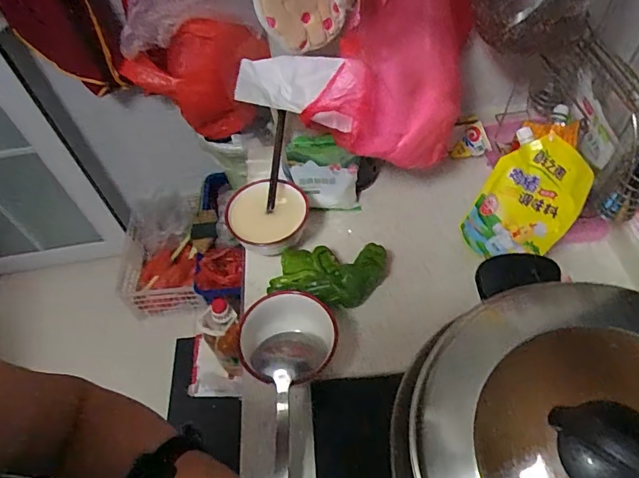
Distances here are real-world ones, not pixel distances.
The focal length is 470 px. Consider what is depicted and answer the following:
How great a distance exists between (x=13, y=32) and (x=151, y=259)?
815 millimetres

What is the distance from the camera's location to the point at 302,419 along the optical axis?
0.635 meters

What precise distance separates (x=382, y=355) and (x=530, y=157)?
0.344 m

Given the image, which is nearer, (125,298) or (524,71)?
(524,71)

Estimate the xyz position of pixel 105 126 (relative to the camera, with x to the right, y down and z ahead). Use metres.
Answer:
(-0.647, -0.340, 1.412)

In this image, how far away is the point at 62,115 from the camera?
1.357 meters

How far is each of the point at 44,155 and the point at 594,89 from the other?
1.436 meters

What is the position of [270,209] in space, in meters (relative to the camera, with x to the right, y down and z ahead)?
(-0.079, -0.047, 0.747)

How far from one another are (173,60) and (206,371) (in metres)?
0.927

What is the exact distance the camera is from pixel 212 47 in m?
1.035

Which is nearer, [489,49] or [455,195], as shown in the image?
[489,49]

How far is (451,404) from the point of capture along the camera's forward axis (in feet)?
1.536

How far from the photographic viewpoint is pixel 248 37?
1.029 metres

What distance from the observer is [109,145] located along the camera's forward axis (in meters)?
1.467

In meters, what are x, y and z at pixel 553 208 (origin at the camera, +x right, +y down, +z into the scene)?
(0.317, -0.041, 0.631)

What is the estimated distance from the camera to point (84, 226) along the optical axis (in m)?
1.638

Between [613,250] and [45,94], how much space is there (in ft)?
4.627

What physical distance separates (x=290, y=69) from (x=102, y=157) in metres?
1.088

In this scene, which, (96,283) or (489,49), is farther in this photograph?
(96,283)

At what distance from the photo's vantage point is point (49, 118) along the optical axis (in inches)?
53.42

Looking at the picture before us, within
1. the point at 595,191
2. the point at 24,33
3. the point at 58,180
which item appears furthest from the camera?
the point at 58,180

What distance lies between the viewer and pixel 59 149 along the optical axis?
1421 millimetres

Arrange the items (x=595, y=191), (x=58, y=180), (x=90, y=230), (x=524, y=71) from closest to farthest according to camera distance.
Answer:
1. (x=595, y=191)
2. (x=524, y=71)
3. (x=58, y=180)
4. (x=90, y=230)
